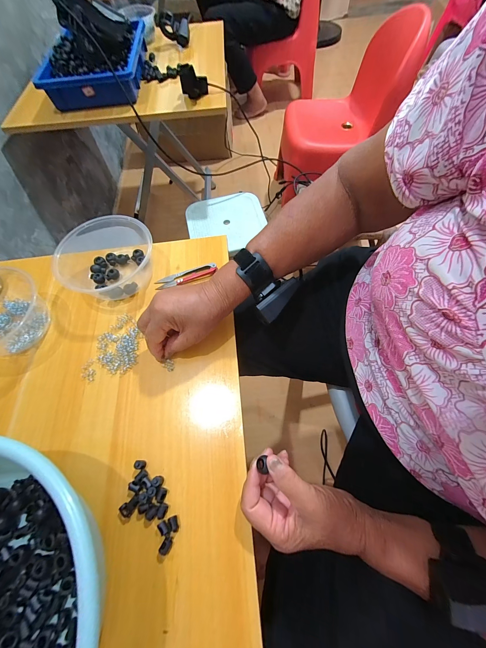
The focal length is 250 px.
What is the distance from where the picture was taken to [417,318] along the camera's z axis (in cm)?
17.8

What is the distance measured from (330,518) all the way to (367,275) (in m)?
0.274

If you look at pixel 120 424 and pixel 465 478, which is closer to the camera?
pixel 465 478

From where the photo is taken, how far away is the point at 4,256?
2.249 ft

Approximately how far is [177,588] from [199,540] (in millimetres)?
41

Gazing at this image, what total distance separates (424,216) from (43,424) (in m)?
0.474

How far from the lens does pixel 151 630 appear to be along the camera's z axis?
23.1cm

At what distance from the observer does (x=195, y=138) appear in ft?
4.039

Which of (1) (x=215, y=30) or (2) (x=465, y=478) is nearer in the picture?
(2) (x=465, y=478)

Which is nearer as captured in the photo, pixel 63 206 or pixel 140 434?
pixel 140 434

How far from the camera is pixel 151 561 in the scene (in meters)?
0.253

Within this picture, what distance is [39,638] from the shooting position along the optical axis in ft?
0.753

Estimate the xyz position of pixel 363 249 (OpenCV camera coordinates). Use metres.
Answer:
(0.192, -0.117, 0.389)

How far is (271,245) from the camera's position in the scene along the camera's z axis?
0.305 metres

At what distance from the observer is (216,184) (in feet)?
4.122

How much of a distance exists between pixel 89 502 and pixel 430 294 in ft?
1.287

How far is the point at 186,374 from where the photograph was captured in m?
0.342

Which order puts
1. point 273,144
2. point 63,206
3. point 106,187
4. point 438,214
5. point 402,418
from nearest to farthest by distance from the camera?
point 438,214 → point 402,418 → point 63,206 → point 106,187 → point 273,144

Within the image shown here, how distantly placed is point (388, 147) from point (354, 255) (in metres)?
0.184

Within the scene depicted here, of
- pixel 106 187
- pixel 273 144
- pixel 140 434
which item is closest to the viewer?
pixel 140 434

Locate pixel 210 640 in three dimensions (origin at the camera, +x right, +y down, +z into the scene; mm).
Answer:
(-29, 291, 220)

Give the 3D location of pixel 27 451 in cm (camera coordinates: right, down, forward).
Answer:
(-19.1, 11.4, 22.6)

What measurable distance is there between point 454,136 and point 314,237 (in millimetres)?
154
